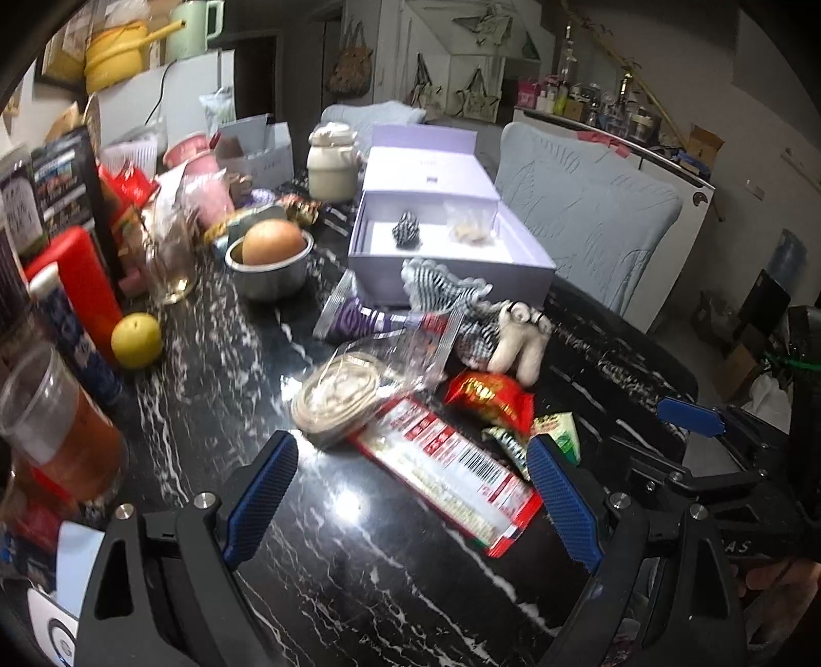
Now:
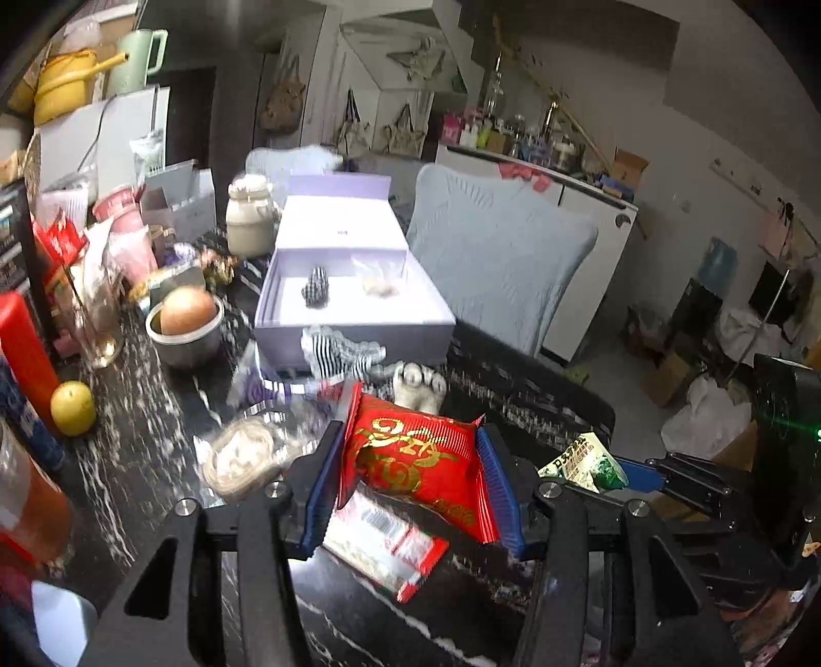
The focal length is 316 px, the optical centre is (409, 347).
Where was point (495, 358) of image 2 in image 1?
[589, 313]
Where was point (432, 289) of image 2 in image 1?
[528, 236]
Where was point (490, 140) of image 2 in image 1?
[567, 107]
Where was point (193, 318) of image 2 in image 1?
[280, 248]
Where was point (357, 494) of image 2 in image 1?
[456, 435]
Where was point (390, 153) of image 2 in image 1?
[464, 117]
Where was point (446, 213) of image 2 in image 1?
[532, 171]
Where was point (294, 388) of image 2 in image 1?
[394, 317]
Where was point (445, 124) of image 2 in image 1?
[520, 89]
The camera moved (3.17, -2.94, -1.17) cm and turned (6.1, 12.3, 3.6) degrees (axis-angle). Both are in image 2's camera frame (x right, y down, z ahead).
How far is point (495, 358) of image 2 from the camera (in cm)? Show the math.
Match in image 1: (589, 313)
Lens distortion: too large to triangulate
Depth by eye ≈ 41.0 cm
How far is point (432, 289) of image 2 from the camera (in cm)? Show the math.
Match in image 1: (528, 236)
Lens distortion: too large to triangulate
Depth by eye ≈ 41.5 cm
